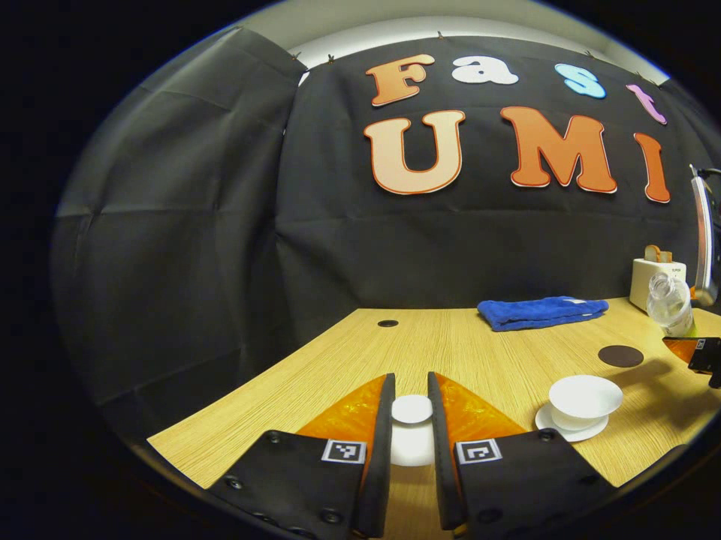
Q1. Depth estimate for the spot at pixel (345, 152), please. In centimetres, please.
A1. 69.8 cm.

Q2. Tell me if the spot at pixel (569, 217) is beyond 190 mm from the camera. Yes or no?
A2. Yes.

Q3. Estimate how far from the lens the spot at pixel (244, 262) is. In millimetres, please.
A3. 577 mm.

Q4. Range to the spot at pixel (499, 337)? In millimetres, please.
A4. 427 mm.

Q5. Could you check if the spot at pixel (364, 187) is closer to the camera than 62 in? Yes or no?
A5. Yes.

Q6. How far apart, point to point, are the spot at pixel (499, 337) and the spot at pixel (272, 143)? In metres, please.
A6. 0.870 m.

